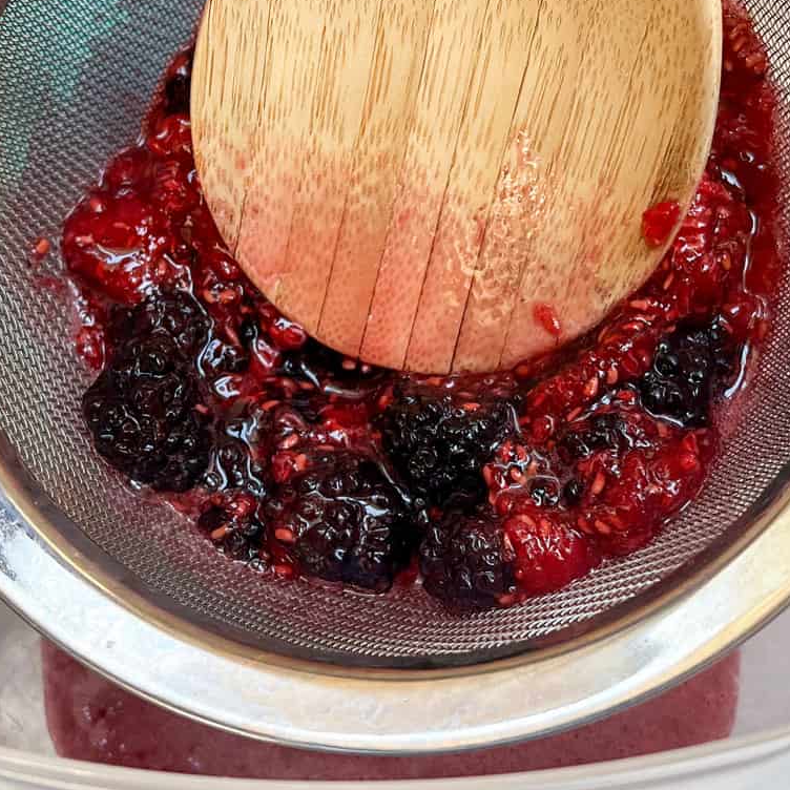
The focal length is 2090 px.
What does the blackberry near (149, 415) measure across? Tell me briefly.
Just about 2.2 cm.
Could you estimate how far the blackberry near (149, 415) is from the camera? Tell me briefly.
Looks like 29.7 cm.
